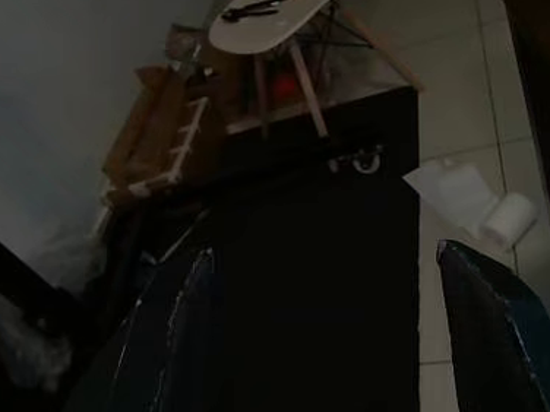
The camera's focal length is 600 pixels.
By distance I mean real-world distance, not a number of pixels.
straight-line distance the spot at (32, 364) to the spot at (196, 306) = 48.7 in
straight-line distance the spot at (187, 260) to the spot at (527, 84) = 26.0 in
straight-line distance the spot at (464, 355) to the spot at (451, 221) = 46.5 in
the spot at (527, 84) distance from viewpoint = 26.5 in
